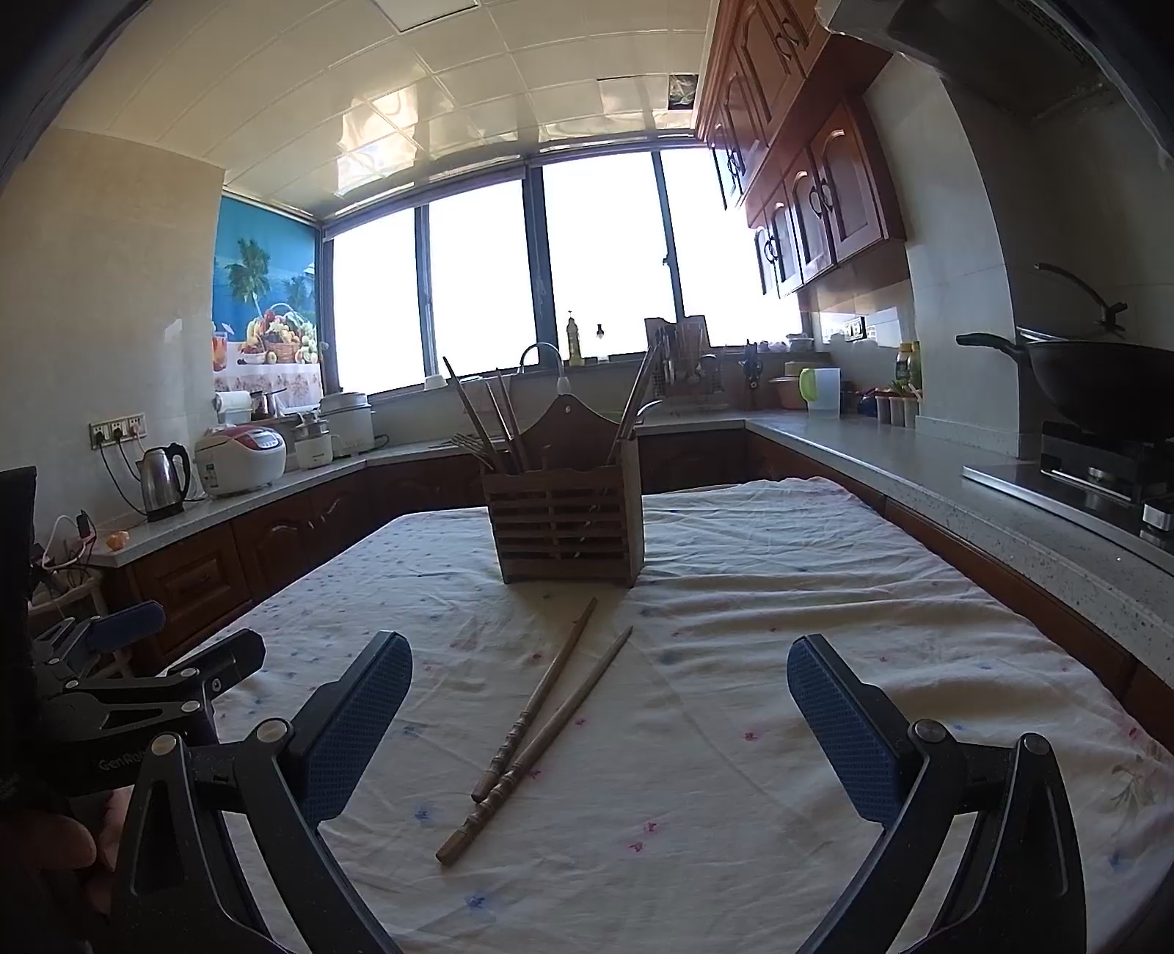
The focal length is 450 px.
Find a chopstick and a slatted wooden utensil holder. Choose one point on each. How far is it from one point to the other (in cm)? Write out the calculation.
Chopstick: pixel (556, 667), depth ≈ 30.3 cm
Slatted wooden utensil holder: pixel (569, 518), depth ≈ 43.5 cm
Gap across the image ≈ 10.1 cm
Depth gap = 43.5 - 30.3 = 13.2 cm
Total distance = √(gap across the image² + depth gap²) = √(10.1² + 13.2²) = 16.6 cm
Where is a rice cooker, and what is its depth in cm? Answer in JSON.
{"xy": [238, 459], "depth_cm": 109.3}
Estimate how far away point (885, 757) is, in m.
0.058
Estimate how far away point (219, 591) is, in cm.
88.3
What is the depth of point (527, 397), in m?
2.061
